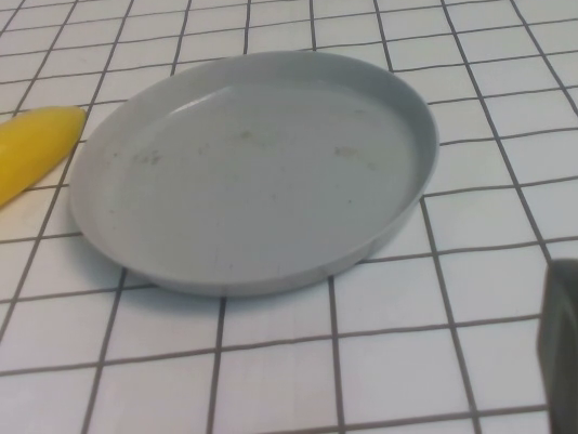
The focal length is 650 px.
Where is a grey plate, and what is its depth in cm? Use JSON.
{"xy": [260, 169], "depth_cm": 35.8}
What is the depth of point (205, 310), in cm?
29.4
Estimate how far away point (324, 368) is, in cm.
26.7
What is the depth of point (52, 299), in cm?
30.6
